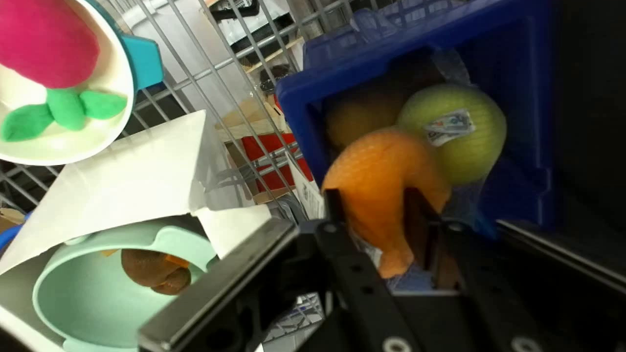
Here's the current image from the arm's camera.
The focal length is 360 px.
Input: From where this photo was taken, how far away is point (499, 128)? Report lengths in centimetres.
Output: 18.5 centimetres
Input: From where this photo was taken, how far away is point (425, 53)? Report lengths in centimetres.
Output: 17.7 centimetres
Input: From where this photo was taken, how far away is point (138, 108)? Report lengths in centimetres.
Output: 31.2 centimetres
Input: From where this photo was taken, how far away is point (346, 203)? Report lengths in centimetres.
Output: 15.8 centimetres
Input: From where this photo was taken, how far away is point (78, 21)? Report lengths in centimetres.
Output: 24.1 centimetres
